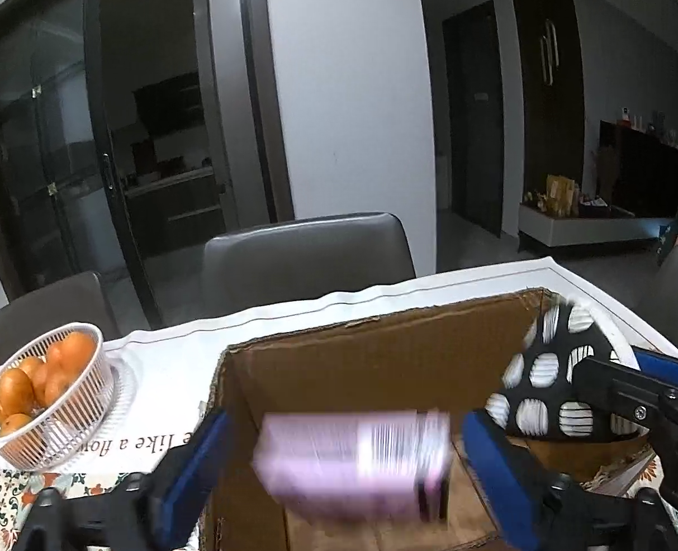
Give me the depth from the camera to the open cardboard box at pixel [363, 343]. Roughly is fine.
about 8 inches

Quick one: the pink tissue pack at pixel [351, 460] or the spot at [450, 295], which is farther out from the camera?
the spot at [450, 295]

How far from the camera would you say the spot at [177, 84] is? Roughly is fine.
about 104 inches

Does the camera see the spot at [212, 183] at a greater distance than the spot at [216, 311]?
yes

